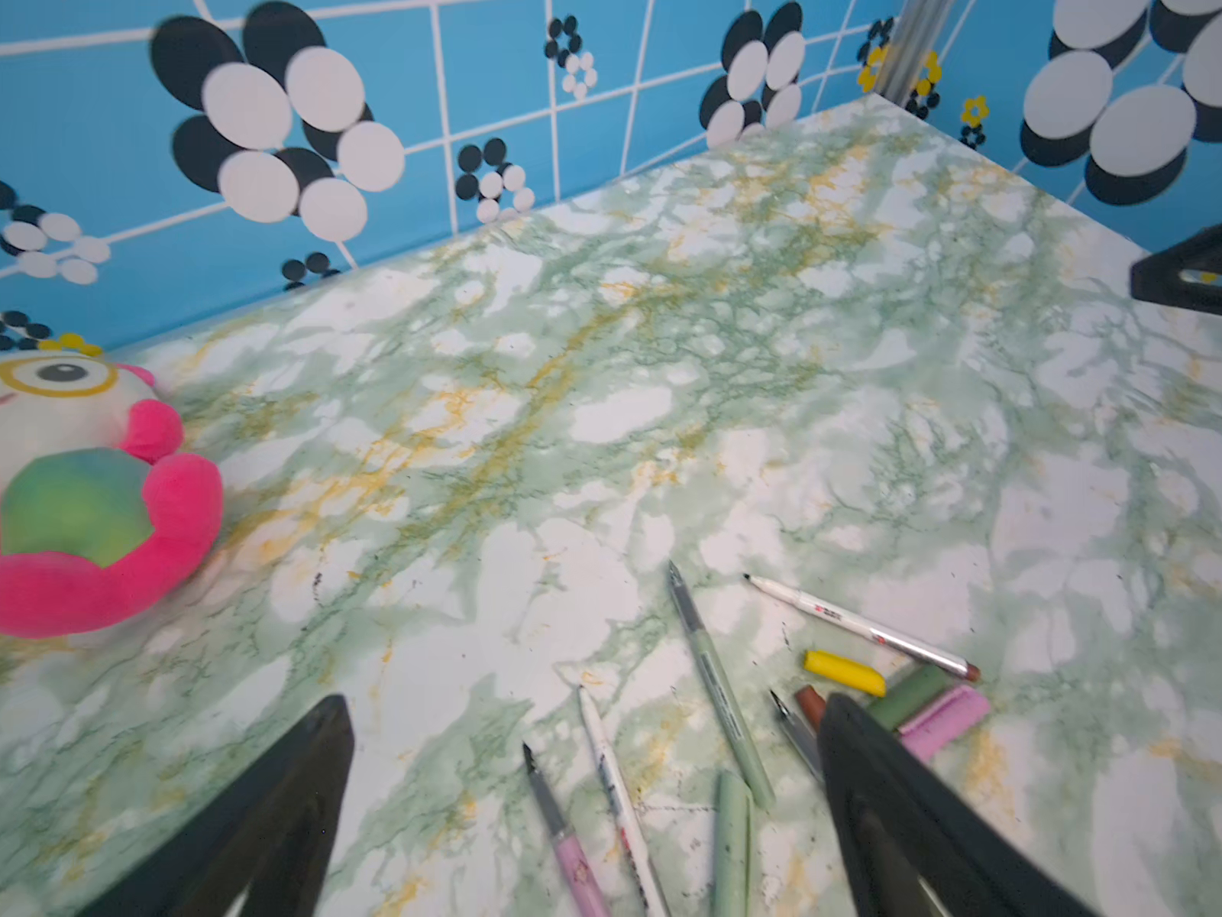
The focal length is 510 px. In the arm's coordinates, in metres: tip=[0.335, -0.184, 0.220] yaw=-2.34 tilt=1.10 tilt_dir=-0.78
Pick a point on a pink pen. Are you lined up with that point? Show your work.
Pink pen: at (567, 841)
Going straight down, the gripper lands at: (574, 793)
Error right in the picture ~ -0.005 m
Error up in the picture ~ -0.018 m
Picture right, in the arm's axes = (cos(yaw), sin(yaw)) = (cos(-2.34), sin(-2.34)) = (-0.696, -0.718)
Picture up, in the arm's axes = (-sin(yaw), cos(yaw)) = (0.718, -0.696)
Move = error right * picture right + error up * picture up = -0.005 * (-0.696, -0.718) + (-0.018) * (0.718, -0.696) = (-0.009, 0.016) m
New position = tip + move = (0.335, -0.184) + (-0.009, 0.016) = (0.326, -0.168) m
Distance to move = sqrt((-0.009)**2 + 0.016**2) = 0.018 m
Lined up (within 0.02 m)? 0.018 < 0.02, so yes
